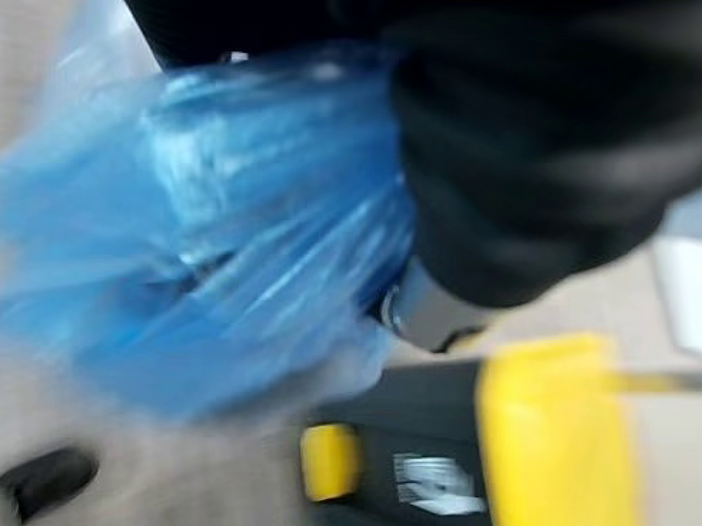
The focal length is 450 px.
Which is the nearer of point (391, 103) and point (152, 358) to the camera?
point (391, 103)

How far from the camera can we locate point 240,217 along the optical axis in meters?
0.089

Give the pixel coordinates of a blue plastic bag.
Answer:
(205, 233)

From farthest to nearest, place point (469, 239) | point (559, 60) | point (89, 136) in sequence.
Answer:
point (89, 136), point (469, 239), point (559, 60)

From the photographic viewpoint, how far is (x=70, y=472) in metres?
0.502

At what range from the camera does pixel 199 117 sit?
0.087 meters

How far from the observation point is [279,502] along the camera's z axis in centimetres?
63.9

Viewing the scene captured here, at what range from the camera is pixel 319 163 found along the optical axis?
0.086 meters

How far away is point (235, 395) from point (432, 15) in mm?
91

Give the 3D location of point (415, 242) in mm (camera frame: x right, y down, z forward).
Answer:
(12, -4, 85)

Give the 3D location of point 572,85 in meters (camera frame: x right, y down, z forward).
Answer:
(0.025, -0.020, 0.049)

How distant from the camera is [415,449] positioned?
58.9cm

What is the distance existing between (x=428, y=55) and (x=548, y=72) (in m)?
0.015

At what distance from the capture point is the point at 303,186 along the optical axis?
87mm

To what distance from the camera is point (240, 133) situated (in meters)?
0.085

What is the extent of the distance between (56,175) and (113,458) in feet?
1.763

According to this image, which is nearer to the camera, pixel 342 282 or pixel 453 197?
pixel 453 197

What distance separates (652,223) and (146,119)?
0.302 feet
